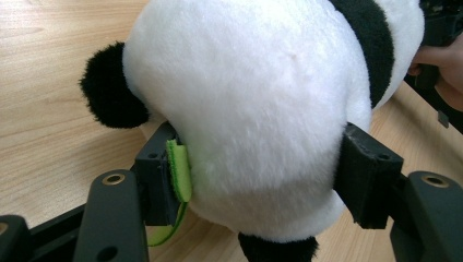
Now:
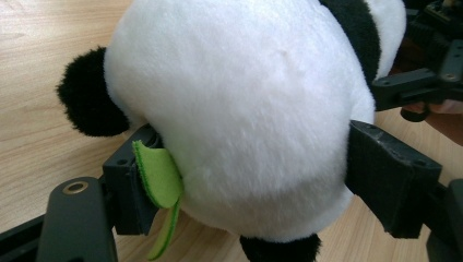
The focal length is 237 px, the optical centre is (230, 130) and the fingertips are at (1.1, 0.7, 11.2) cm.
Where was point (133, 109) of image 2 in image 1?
[151, 104]
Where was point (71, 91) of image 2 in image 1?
[94, 84]
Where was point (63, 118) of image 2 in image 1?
[85, 110]
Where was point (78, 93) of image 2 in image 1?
[100, 86]
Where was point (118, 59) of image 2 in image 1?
[137, 56]
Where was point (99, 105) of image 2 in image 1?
[120, 98]
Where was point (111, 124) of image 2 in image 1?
[131, 117]
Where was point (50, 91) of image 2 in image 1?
[70, 84]
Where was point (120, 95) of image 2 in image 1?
[140, 91]
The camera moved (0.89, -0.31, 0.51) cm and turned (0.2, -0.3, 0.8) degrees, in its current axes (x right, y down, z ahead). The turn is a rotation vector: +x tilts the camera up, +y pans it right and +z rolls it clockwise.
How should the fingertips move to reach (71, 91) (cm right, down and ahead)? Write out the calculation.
Match in image 1: (94, 84)
Lens distortion: small
With the camera's turn undone = (94, 84) rotated by (-0.2, 0.3, -0.8) degrees = (95, 87)
Shift in x = 95 − 71 = 24 px
Pixels from centre = 95 − 230 = -135 px
Depth = (focal length × move right − pixels from centre × move ahead) / shift = (237 × 0.89 − (-135) × 0.51) / 24 = (210.93 − (-68.85)) / 24 = 279.78 / 24 = 11.7 cm
Right of the camera = (x − centre x) × depth / focal length = (71 − 230) × 11.7 / 237 = -7.8 cm
Down from the camera = (y − centre y) × depth / focal length = (91 − 130) × 11.7 / 237 = -1.9 cm
Offset = (right, down, depth) − fingertips = (-7.8, -1.9, 11.7) − (1.1, 0.7, 11.2) = (-8.9, -2.6, 0.5) cm
Between the fingers? no
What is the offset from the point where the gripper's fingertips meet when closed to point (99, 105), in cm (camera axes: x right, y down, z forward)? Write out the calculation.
Match in image 1: (120, 98)
Lens distortion: small
With the camera's turn undone = (120, 98) rotated by (-0.2, 0.3, -0.8) degrees = (121, 100)
Shift in x = 121 − 99 = 22 px
Pixels from centre = 121 − 230 = -109 px
Depth = (focal length × move right − pixels from centre × move ahead) / shift = (237 × 0.89 − (-109) × 0.51) / 22 = (210.93 − (-55.59)) / 22 = 266.52 / 22 = 12.1 cm
Right of the camera = (x − centre x) × depth / focal length = (99 − 230) × 12.1 / 237 = -6.7 cm
Down from the camera = (y − centre y) × depth / focal length = (105 − 130) × 12.1 / 237 = -1.3 cm
Offset = (right, down, depth) − fingertips = (-6.7, -1.3, 12.1) − (1.1, 0.7, 11.2) = (-7.8, -2.0, 0.9) cm
Between the fingers? no
